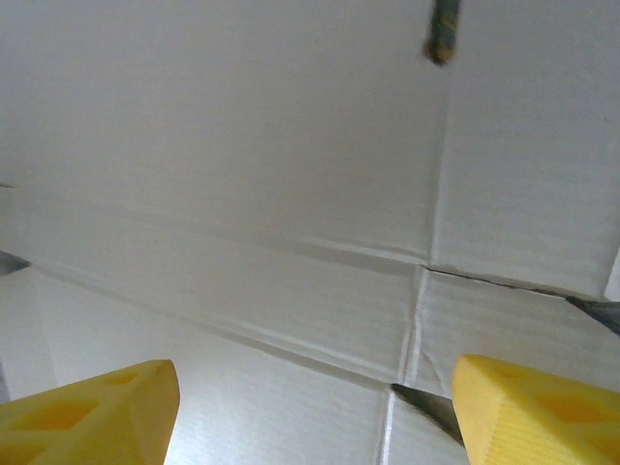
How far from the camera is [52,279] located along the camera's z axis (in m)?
0.194

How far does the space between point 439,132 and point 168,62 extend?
0.302ft

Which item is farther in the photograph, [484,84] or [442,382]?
[442,382]

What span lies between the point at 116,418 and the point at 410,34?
104mm

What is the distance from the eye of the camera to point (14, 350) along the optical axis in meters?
0.236

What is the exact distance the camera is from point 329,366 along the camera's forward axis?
0.127 meters

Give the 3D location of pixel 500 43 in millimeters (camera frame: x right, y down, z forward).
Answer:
(42, -42, 84)

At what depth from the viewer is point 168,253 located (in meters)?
0.149

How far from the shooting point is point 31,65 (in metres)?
0.159

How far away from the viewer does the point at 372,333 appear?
11.7cm

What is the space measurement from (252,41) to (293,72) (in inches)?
0.65

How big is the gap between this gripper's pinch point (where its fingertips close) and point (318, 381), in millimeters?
41

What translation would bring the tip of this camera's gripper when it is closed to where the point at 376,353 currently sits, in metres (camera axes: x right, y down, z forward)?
(0.019, 0.002, 0.024)

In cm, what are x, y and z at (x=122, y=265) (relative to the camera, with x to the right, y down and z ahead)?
(-8.3, 1.4, 16.5)

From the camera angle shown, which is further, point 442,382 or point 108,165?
point 108,165

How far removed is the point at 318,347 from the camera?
0.127 metres

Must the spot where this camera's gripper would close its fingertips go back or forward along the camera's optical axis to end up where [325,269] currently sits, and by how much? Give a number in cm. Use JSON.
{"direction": "forward", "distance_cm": 2.5}

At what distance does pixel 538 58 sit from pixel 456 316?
2.57 inches

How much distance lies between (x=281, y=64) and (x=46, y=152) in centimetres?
12.8

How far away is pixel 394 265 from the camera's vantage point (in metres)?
0.108

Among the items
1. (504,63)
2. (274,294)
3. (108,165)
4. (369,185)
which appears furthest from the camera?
(108,165)

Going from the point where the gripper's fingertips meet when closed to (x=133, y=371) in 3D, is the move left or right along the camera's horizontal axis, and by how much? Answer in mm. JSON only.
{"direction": "left", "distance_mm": 41}

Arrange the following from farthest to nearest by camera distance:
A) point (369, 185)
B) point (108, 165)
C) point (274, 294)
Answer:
point (108, 165)
point (274, 294)
point (369, 185)

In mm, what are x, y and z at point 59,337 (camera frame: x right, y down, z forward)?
(-138, 58, 206)

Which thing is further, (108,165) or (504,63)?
(108,165)

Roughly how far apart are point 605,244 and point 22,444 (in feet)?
0.388

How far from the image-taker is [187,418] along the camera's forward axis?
171mm
